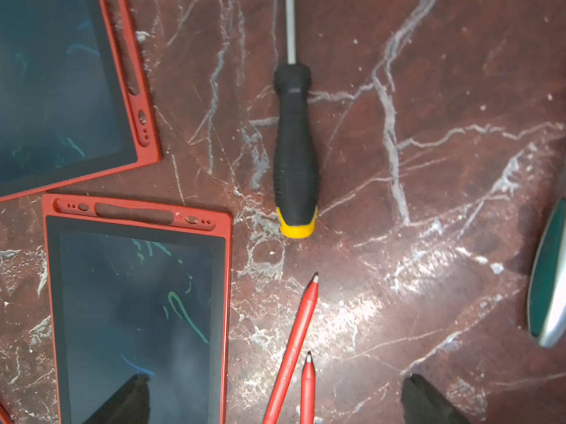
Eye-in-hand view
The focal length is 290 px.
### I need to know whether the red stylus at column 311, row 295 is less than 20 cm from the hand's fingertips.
yep

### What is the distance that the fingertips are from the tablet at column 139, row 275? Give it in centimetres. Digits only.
15.0

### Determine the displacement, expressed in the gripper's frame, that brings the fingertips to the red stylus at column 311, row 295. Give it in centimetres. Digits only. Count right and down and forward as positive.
2.3, 3.5, 8.7

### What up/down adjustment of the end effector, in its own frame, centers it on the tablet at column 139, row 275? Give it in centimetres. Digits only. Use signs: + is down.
3.6

